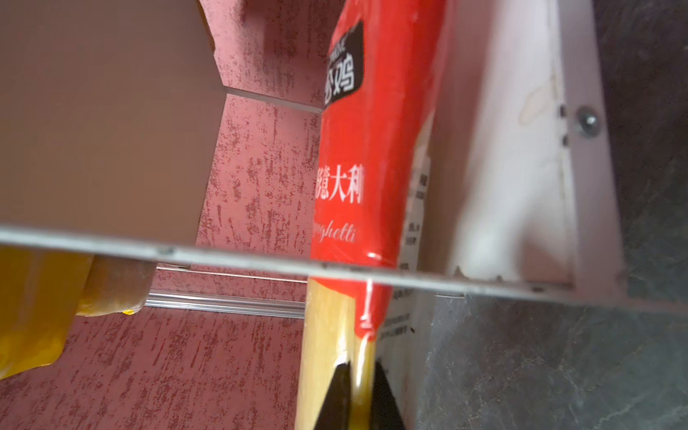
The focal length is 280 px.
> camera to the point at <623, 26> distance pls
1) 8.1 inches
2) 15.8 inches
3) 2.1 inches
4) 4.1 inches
1)
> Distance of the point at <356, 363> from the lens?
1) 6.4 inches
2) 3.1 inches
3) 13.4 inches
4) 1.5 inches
2)
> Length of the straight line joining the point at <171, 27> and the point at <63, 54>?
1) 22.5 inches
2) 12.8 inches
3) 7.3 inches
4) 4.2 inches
4)
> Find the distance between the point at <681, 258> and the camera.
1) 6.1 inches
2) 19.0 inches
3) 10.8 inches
1)
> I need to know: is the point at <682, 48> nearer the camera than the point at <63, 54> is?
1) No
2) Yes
1)
